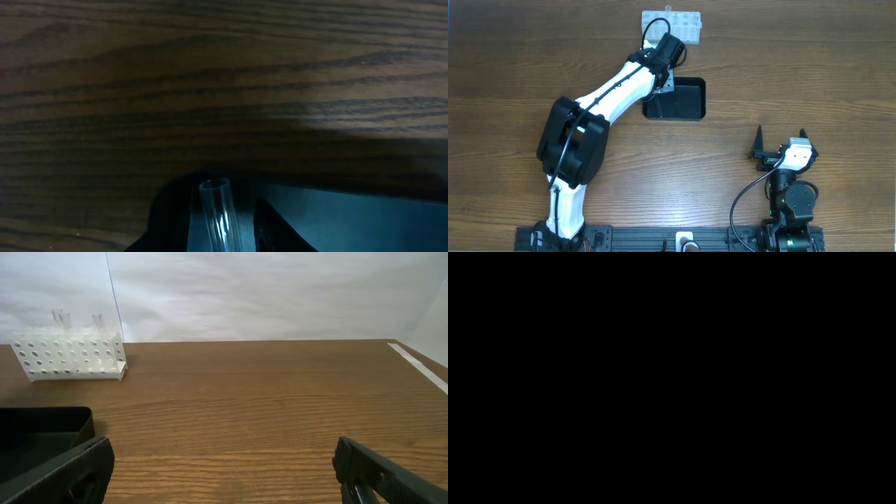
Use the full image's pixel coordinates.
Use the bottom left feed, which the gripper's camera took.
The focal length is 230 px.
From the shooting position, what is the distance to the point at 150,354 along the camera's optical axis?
0.562 m

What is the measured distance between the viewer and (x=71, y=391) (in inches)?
16.83

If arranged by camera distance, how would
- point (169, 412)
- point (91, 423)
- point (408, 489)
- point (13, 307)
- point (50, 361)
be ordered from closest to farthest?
point (408, 489)
point (91, 423)
point (169, 412)
point (50, 361)
point (13, 307)

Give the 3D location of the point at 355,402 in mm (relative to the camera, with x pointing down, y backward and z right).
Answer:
(41, -412, 241)

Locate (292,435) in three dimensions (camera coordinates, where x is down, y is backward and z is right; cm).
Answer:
(8.3, -34.2, 10.4)

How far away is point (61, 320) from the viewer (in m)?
0.449

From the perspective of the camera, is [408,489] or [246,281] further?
[246,281]

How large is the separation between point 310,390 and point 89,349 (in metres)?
0.429

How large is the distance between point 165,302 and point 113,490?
450mm

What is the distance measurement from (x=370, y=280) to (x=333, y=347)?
18.9cm

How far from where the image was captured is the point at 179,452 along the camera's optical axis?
12.31 inches

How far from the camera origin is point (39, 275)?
520mm

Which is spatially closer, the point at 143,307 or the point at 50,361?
the point at 50,361

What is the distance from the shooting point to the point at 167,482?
0.894 ft

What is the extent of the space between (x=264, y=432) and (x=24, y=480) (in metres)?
0.311

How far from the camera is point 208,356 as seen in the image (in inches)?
22.08

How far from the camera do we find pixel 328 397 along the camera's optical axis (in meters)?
0.423
